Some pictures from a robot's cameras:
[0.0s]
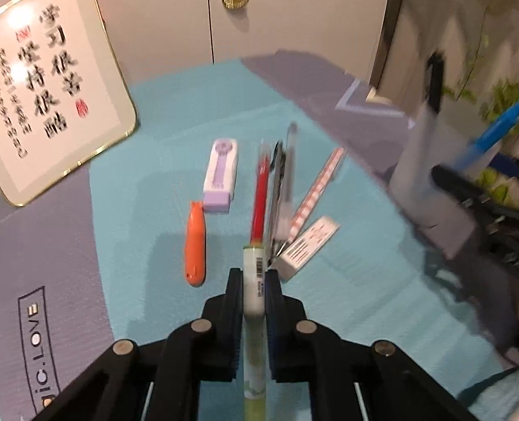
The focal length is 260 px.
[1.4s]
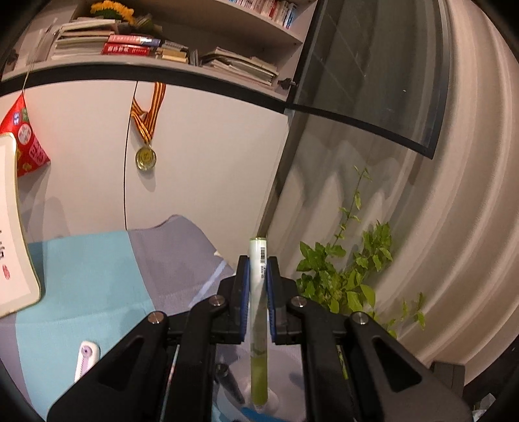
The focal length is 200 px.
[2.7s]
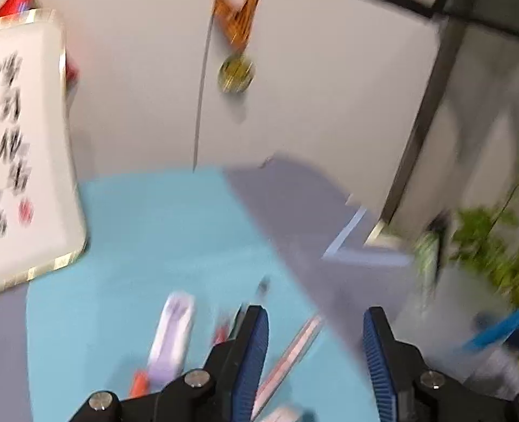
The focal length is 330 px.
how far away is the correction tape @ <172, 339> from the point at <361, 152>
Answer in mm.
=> 672
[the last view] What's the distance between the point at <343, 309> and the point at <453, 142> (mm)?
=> 695
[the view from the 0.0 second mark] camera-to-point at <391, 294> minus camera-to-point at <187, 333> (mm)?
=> 85
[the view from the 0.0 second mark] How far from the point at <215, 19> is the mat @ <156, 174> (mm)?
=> 455
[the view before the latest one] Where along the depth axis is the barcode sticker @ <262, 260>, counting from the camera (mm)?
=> 118
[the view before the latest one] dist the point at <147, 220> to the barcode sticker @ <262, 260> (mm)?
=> 539
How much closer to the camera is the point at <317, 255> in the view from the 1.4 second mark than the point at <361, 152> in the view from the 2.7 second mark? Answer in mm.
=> 285
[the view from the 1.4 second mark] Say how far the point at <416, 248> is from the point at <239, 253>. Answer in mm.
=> 698
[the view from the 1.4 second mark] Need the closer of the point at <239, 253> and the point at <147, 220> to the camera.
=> point at <147, 220>
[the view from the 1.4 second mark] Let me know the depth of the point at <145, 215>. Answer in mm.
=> 519
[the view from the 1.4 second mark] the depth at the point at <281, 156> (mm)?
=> 725
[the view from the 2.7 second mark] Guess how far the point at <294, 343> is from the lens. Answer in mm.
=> 238
